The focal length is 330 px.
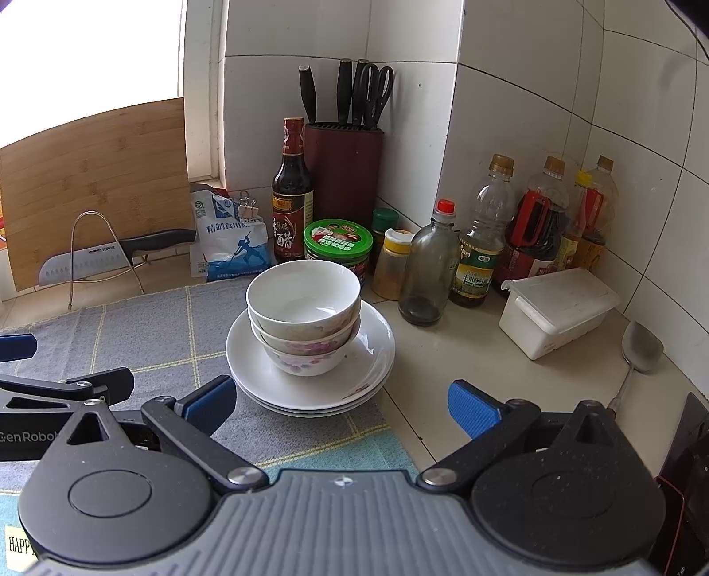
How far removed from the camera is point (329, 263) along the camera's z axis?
35.1cm

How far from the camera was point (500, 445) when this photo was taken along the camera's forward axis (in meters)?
0.068

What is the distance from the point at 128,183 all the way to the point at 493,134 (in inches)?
22.23

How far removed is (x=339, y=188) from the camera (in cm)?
52.0

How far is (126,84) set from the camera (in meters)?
0.466

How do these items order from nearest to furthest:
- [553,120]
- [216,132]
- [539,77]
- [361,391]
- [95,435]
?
[95,435] → [361,391] → [539,77] → [553,120] → [216,132]

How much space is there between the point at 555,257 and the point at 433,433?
1.248 feet

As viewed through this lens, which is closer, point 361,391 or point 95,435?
point 95,435

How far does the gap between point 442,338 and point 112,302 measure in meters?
0.514

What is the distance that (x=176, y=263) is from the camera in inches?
21.53

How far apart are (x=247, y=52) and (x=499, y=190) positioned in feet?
1.499

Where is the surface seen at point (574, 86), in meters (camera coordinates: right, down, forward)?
(0.442, -0.412, 0.404)

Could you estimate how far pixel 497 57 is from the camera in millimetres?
326

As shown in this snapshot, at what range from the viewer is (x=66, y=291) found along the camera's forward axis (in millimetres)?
452

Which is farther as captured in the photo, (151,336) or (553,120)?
(553,120)

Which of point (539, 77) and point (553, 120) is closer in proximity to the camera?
point (539, 77)

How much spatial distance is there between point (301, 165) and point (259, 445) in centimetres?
39.5

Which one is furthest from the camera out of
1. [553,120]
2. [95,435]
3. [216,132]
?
[216,132]

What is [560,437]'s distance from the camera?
6.2 centimetres

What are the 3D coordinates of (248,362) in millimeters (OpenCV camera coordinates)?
(-103, 64, 349)

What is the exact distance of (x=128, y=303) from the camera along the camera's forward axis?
44.5 cm

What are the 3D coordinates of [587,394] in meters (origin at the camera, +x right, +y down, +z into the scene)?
(0.351, 0.130, 0.363)

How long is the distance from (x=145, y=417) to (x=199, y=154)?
64.2 centimetres
